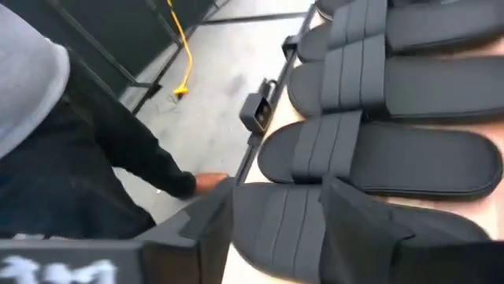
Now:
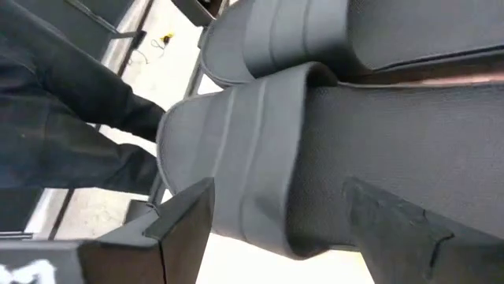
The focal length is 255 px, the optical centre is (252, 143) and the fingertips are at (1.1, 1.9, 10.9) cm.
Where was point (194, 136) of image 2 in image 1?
[256, 213]
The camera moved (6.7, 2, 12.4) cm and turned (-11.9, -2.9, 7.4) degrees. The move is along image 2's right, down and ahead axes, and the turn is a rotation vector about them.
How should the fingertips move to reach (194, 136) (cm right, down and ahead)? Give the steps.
Same point in image 1: (256, 213)
Lens distortion: small
Without the rotation = (256, 213) rotated by (11.9, 2.9, -7.4) degrees = (274, 157)
Disparity in x = 274 - 194 = 80 px
Pixels from centre = 274 - 252 = 22 px
Depth = (focal length × move right - pixels from centre × move ahead) / disparity = (255 × 6.7 - 22 × 12.4) / 80 = (1708.5 - 272.8) / 80 = 1435.7 / 80 = 17.9 cm
Right of the camera = (x - centre x) × depth / focal length = (194 - 252) × 17.9 / 255 = -4.1 cm
Down from the camera = (y - centre y) × depth / focal length = (136 - 143) × 17.9 / 255 = -0.5 cm
From the fingertips = (right, down, depth) - fingertips = (-4.1, -0.5, 17.9) - (1.1, 1.9, 10.9) = (-5.2, -2.4, 7.0) cm
Between the fingers? no
